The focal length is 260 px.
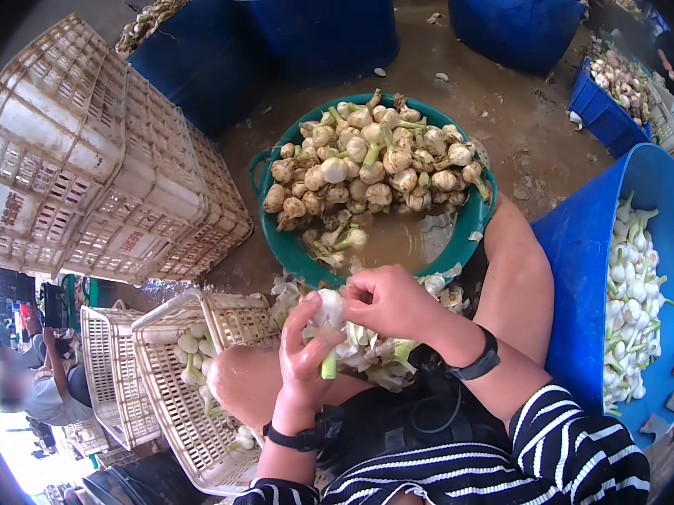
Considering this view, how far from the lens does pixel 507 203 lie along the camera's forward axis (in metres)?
0.469

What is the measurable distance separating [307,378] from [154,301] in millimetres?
1019

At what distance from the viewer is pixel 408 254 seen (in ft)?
2.077

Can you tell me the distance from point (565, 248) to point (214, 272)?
97.3 centimetres

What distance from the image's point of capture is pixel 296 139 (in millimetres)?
652

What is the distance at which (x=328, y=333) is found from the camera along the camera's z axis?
25.4 cm

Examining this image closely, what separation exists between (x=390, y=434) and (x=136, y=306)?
1220 mm

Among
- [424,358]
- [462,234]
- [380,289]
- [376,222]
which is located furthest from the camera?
[376,222]

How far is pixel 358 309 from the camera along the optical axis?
0.259 metres

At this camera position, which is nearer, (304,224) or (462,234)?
(462,234)

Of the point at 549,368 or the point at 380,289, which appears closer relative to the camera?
the point at 380,289

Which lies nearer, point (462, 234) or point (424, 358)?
point (424, 358)

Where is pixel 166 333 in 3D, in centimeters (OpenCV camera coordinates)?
(-57.1, 26.7, 70.0)

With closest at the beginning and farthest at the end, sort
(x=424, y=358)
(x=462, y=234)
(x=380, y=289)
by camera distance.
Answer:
1. (x=380, y=289)
2. (x=424, y=358)
3. (x=462, y=234)

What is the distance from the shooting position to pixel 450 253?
56.6 cm

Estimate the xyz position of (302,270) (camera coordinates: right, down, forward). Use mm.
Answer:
(-75, 40, 566)

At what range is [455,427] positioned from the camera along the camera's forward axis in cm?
27.1

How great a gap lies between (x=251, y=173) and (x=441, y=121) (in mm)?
506

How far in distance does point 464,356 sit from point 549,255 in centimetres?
28.7

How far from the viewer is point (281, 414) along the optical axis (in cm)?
27.8

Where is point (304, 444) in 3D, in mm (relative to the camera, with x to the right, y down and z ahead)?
(-44, 249, 266)

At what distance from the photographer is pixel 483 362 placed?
0.225 meters

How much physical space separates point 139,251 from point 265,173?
0.392m
